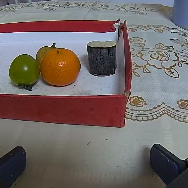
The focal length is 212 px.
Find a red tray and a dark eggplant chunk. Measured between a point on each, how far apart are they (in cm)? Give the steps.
Red tray: pixel (22, 106), depth ~ 17.1 cm
Dark eggplant chunk: pixel (102, 57), depth ~ 23.1 cm
Difference in the image plane ~ 8.7 cm
Depth difference = 23.1 - 17.1 = 6.0 cm
Total distance = sqrt(difference in the image plane**2 + depth difference**2) = sqrt(8.7**2 + 6.0**2) = 10.6 cm
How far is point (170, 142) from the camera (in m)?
0.165
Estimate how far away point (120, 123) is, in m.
0.177
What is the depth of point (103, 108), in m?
0.166
